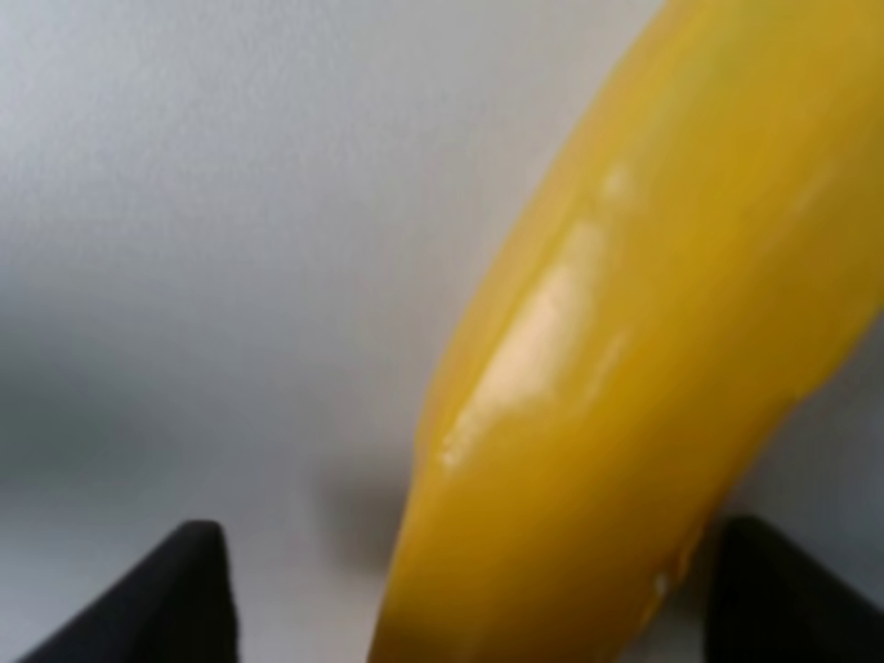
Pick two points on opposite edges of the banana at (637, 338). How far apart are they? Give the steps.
Real size ≈ 3.9 cm
Edges: (501, 254), (777, 425)
Size in pixels = √((777 − 501)² + (425 − 254)²) = 325 px
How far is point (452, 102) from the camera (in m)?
0.11
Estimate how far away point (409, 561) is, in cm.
10.7
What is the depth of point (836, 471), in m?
0.12
